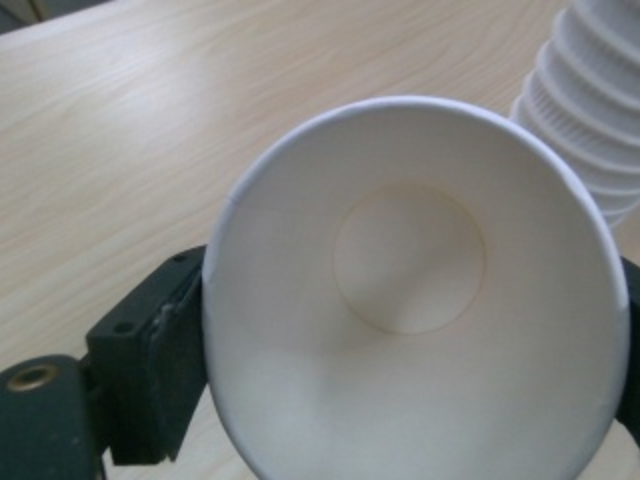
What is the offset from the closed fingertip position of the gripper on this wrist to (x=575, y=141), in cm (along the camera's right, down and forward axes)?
(8.9, -4.8, 6.2)

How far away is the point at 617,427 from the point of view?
20.2 cm

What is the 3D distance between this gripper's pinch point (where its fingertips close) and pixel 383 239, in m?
0.007

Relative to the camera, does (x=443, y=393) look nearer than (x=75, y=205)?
Yes

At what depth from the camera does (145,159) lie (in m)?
0.282

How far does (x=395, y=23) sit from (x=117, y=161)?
27.5 cm

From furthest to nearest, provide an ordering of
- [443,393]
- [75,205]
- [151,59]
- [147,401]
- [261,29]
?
[261,29]
[151,59]
[75,205]
[443,393]
[147,401]

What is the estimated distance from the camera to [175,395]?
0.074 m

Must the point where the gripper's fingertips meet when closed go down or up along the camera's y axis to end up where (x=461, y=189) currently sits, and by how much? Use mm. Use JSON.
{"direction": "up", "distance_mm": 18}

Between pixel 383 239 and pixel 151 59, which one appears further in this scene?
pixel 151 59

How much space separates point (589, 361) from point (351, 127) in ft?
0.202

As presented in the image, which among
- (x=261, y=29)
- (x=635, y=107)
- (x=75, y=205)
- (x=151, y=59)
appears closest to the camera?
(x=635, y=107)

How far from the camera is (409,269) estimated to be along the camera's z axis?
115mm

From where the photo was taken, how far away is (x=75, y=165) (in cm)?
27.5

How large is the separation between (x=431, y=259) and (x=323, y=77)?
0.268 m

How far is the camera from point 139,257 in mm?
241

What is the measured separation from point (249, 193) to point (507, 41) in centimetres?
40.2

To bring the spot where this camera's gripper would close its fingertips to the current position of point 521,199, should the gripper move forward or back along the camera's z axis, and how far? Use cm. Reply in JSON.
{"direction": "back", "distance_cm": 2.7}

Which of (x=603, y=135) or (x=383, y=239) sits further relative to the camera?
(x=603, y=135)

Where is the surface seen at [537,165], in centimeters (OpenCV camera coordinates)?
(3.9, -1.3, 7.5)

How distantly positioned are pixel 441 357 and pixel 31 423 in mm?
83

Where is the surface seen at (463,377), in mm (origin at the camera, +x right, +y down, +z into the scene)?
(33, 31, 97)

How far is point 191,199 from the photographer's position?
266 millimetres

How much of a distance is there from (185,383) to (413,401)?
50 mm

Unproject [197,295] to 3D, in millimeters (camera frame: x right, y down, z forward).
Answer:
(-23, 10, 82)

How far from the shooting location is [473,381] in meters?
0.096

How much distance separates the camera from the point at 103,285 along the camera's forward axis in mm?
231
